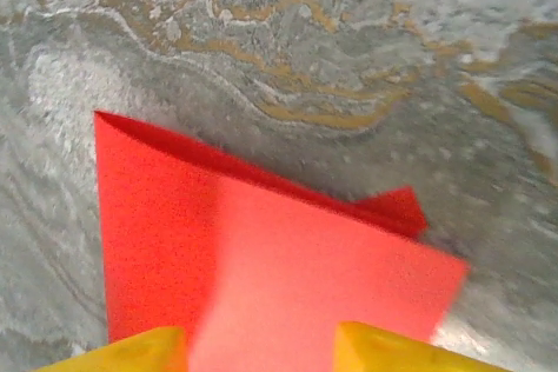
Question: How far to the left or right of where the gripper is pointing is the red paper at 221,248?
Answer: 1.0 centimeters to the left.

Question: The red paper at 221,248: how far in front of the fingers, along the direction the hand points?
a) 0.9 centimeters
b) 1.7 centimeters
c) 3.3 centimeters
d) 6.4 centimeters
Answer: c

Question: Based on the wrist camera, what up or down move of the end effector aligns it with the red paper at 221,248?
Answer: 0.1 centimeters up.

